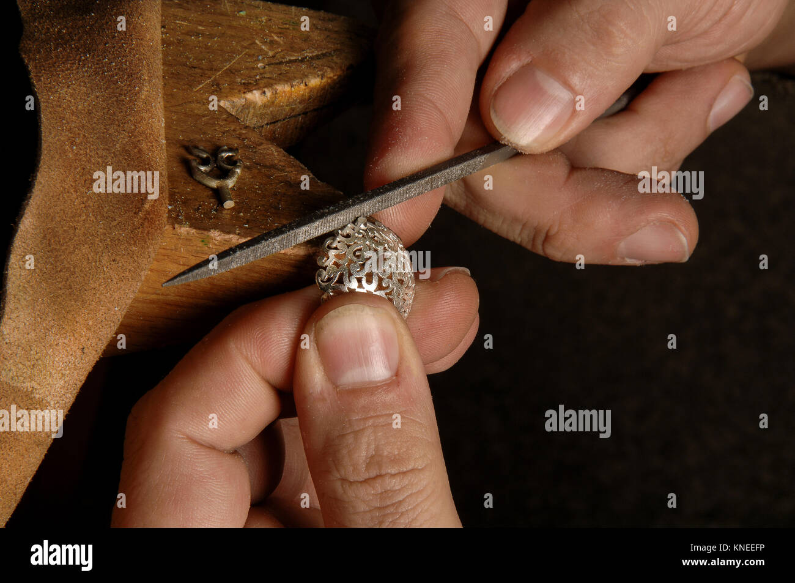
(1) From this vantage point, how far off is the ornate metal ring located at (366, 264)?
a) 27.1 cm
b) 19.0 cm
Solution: b
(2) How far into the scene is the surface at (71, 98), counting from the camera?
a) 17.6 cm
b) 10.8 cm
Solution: a
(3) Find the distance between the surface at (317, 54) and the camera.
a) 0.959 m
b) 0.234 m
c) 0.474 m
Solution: b
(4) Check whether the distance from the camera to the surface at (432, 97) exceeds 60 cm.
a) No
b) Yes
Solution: a
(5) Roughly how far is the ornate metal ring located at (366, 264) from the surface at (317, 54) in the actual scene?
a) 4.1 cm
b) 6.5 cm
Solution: b
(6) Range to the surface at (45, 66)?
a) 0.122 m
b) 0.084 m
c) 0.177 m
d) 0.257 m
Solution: c
